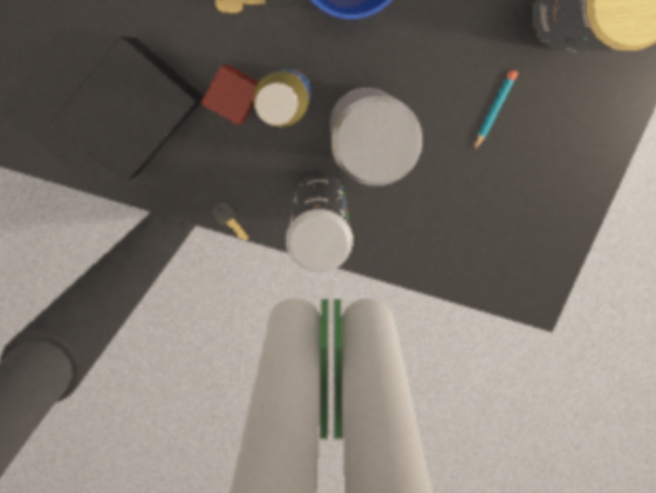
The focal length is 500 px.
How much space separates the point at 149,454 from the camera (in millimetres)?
1485

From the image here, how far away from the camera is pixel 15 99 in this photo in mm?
482

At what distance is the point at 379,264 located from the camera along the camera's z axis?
554 mm

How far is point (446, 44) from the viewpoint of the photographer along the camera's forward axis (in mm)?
466

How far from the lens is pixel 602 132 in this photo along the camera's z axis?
19.74 inches

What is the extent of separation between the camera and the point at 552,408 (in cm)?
144.4

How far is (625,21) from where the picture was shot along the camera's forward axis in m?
0.359

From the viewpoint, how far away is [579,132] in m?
0.501
